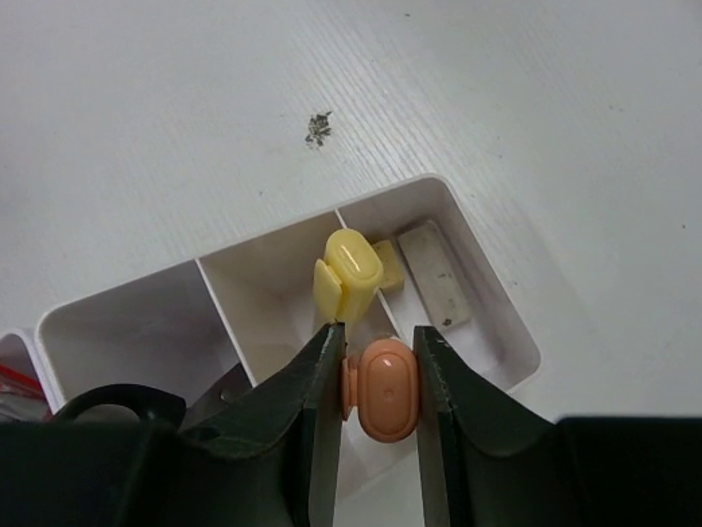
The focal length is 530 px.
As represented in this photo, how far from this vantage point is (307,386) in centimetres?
9.8

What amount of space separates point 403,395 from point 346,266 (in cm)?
6.4

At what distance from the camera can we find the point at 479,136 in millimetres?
295

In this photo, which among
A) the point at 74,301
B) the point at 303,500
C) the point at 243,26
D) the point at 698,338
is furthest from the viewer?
the point at 243,26

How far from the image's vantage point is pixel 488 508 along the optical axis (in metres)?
0.05

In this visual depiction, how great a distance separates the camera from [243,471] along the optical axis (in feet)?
0.16

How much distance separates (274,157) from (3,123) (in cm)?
16.9

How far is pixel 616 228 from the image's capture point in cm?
28.0

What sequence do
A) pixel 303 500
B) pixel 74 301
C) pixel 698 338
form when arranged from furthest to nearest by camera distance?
pixel 698 338
pixel 74 301
pixel 303 500

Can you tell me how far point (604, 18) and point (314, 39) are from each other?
169 millimetres

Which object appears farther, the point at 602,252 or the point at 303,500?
the point at 602,252

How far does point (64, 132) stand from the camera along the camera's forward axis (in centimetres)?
32.2

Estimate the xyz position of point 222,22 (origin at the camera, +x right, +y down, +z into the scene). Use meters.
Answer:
(-0.077, -0.146, 0.323)

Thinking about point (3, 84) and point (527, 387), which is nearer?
point (527, 387)

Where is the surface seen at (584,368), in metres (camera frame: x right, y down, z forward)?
(0.122, 0.055, 0.271)

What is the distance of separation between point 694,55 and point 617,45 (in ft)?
0.14

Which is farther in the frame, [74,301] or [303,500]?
[74,301]

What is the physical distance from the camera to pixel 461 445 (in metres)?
0.07

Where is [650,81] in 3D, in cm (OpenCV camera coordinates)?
(16.9, -10.3, 28.9)

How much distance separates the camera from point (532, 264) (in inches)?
11.10

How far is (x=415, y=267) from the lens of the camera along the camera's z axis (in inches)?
10.81

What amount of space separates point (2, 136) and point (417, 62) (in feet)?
0.83

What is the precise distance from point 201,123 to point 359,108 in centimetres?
9.3
